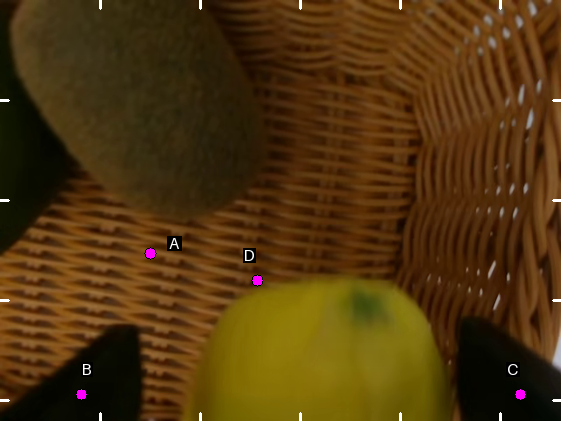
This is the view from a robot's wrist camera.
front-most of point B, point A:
point B
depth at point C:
10.1 cm
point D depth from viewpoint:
20.8 cm
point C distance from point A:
14.3 cm
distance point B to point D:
11.1 cm
